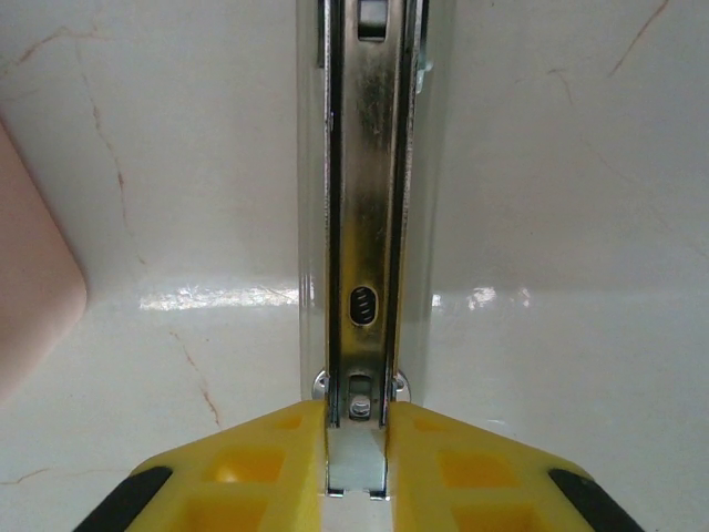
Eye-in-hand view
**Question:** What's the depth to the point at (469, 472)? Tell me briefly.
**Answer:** The camera sees the point at (469, 472) at a depth of 2.8 inches.

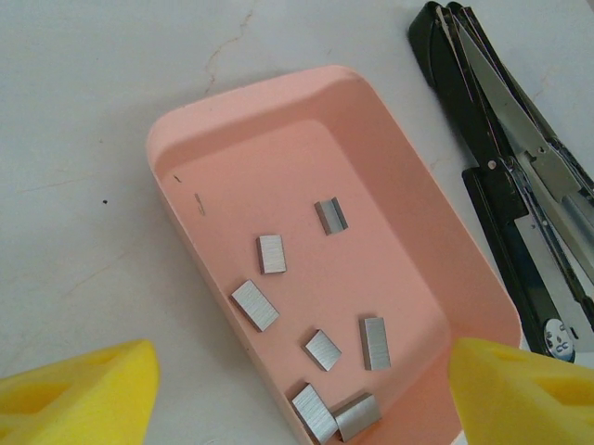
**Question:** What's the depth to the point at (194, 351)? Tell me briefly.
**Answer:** The camera sees the point at (194, 351) at a depth of 6.5 inches.

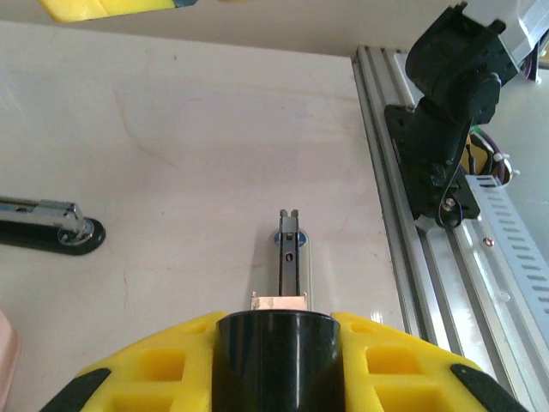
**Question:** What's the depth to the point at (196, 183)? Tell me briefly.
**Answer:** The camera sees the point at (196, 183) at a depth of 13.8 inches.

